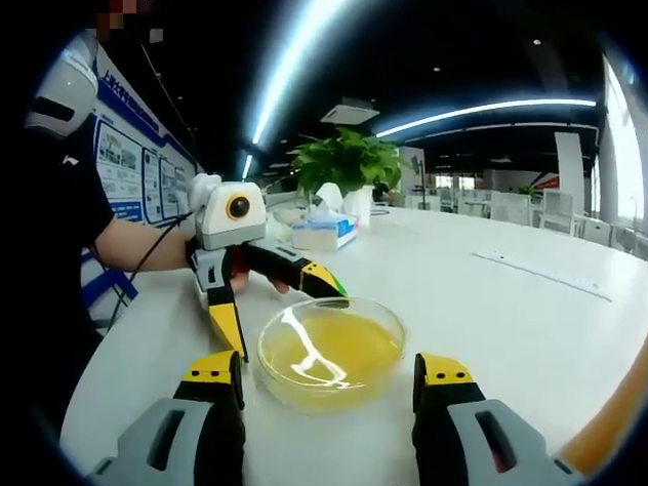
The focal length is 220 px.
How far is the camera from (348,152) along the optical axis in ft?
1.82

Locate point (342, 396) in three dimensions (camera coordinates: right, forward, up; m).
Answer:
(0.009, 0.097, -0.083)

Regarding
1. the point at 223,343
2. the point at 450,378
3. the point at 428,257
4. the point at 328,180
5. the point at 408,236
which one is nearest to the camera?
the point at 450,378

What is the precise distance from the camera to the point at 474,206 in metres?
3.41

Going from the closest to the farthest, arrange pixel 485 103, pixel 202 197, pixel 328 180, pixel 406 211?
pixel 202 197 → pixel 328 180 → pixel 406 211 → pixel 485 103

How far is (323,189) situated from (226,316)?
329mm

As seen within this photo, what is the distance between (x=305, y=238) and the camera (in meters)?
0.43

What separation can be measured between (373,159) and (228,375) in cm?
58.1

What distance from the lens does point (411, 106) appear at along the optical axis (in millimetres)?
3383

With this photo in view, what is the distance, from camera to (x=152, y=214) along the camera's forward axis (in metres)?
2.45

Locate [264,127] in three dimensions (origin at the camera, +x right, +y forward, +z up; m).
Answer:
(-1.428, 4.472, 2.718)

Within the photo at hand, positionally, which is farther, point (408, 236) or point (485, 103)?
point (485, 103)

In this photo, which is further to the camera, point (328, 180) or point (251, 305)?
point (328, 180)

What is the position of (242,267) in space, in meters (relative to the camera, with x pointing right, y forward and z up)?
(-0.096, 0.243, -0.028)

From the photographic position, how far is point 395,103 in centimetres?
337.5

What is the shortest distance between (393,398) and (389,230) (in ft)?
1.73

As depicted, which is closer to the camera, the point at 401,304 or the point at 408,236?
the point at 401,304

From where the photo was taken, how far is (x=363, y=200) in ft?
2.13

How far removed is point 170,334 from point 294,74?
3553mm

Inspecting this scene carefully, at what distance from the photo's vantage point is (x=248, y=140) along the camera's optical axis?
5.07m

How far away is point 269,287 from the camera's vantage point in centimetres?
27.1

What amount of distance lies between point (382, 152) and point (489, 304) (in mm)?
503

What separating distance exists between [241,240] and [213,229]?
0.03m
